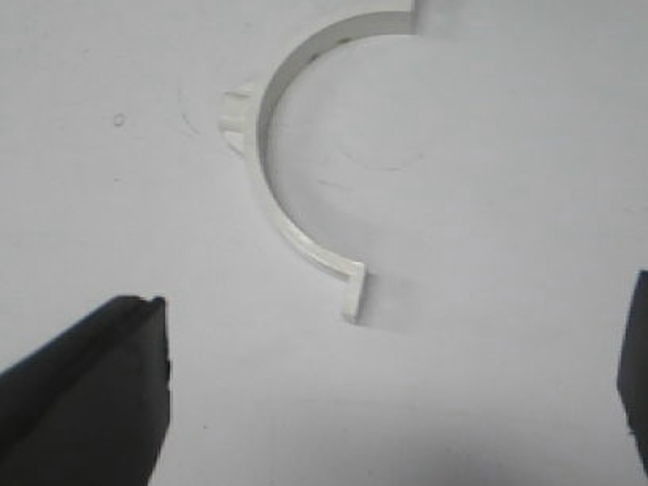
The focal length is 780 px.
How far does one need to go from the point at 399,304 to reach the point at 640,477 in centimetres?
10.8

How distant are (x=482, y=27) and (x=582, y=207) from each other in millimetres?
92

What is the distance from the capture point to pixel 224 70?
346mm

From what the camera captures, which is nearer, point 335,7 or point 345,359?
point 345,359

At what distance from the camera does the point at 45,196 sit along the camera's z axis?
341 mm

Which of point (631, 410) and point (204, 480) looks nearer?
point (631, 410)

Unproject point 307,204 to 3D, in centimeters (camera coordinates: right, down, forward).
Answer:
(-0.7, -1.6, 32.8)

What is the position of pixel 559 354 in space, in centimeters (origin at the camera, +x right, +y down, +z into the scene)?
(9.1, 4.3, 30.1)

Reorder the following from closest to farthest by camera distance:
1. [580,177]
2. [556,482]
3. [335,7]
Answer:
[556,482]
[580,177]
[335,7]

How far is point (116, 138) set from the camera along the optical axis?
0.344 metres

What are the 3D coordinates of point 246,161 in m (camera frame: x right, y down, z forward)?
(-0.032, -0.034, 0.323)

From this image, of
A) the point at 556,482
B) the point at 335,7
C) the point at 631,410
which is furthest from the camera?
the point at 335,7

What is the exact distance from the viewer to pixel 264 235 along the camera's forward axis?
0.327m

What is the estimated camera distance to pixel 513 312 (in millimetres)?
307

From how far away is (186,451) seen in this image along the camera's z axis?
31.0 cm

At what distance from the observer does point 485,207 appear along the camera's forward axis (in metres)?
0.318

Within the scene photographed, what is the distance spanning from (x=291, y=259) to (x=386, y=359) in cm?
5.6

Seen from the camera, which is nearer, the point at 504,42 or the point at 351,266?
the point at 351,266

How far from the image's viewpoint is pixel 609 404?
29.4cm

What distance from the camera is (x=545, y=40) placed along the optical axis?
33.2 cm

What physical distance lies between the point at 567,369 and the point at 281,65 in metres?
0.169

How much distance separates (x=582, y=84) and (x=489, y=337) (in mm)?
116
